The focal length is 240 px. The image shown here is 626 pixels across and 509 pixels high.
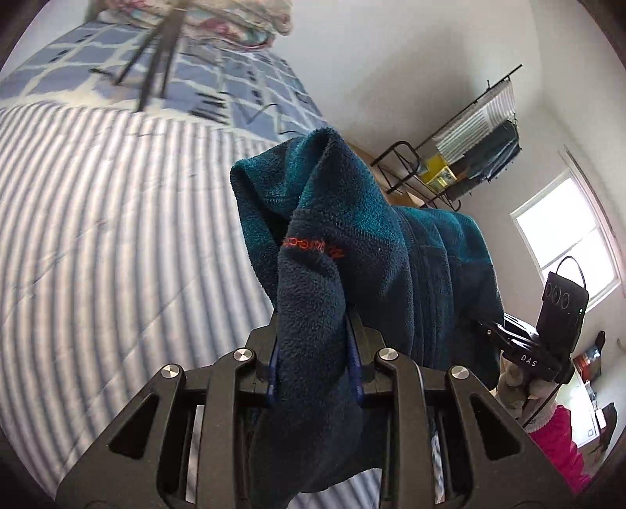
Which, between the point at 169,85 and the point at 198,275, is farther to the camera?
the point at 169,85

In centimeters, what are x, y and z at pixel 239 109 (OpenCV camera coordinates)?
(-17.5, -33.4, 48.9)

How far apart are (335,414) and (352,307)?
0.162 ft

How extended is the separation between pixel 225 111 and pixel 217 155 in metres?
0.170

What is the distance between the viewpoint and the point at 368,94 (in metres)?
1.548

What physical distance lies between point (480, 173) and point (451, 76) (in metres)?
1.056

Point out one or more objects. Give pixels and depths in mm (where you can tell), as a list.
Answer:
- black rack (415,160): 1975 mm
- striped bed (98,235)

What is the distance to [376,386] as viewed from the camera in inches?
2.62

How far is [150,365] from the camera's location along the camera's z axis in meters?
0.177

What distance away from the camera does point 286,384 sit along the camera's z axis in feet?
0.249

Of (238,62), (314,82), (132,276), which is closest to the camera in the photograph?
(132,276)

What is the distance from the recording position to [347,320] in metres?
0.098

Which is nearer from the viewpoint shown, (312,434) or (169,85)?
(312,434)

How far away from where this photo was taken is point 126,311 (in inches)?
7.28

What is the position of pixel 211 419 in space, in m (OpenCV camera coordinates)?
(-0.026, 0.043, 0.047)

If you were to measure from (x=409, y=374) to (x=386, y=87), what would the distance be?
200.5 cm

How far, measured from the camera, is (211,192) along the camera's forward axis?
1.071ft

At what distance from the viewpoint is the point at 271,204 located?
0.390 feet
